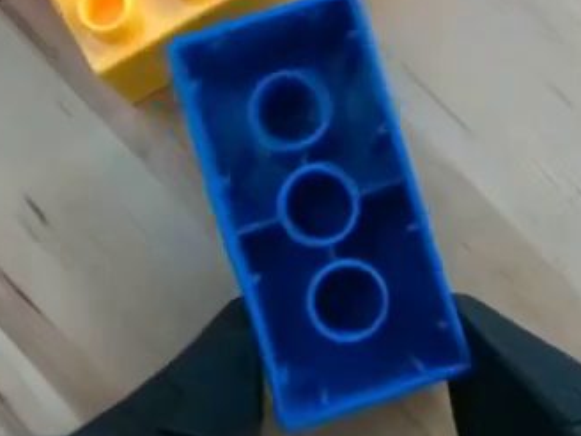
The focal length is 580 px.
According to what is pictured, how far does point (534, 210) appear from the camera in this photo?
10.4cm

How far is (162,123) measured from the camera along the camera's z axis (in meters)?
0.108

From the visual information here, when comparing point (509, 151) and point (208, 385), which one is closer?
point (208, 385)

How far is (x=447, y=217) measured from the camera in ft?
0.342

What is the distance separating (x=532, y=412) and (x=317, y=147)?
46 mm

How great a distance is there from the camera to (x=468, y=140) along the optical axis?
10.5cm

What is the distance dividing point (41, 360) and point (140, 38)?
2.42 inches

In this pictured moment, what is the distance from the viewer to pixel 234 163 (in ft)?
0.284

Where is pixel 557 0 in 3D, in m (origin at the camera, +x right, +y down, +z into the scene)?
(0.050, -0.040, 0.106)

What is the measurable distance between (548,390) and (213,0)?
0.073 meters

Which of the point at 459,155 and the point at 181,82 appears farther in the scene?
the point at 459,155

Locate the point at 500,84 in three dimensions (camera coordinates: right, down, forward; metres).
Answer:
(0.039, -0.025, 0.105)

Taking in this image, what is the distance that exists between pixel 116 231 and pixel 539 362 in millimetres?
75

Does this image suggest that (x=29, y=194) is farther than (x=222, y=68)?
Yes

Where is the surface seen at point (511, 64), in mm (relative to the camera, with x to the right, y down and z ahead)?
(41, -28, 106)

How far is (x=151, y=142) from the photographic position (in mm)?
108

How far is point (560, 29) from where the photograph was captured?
0.105 m

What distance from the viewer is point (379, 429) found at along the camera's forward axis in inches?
4.03

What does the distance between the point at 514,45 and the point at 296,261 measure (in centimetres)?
5.9

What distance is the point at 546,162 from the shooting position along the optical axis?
0.341 feet

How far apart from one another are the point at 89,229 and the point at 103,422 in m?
0.052
